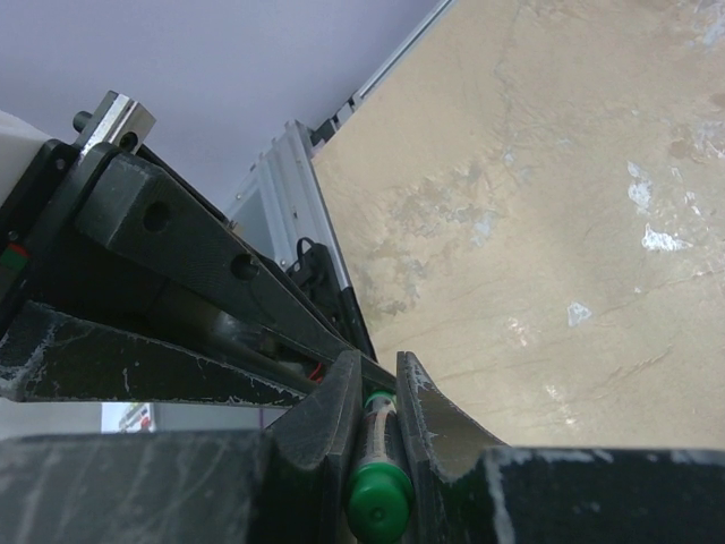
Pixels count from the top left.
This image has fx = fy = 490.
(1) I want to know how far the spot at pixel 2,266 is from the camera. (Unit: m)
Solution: 0.113 meters.
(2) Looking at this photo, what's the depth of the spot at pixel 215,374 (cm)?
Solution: 14.6 centimeters.
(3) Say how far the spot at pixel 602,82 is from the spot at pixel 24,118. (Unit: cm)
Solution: 56.4 centimeters.
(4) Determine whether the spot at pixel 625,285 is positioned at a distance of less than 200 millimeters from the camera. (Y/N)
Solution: N.
